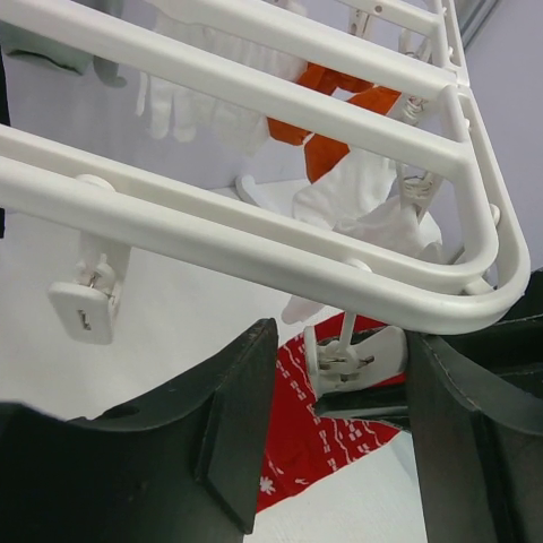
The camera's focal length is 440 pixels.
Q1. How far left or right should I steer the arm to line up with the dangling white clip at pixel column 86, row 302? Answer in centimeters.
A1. 7.1 centimeters to the left

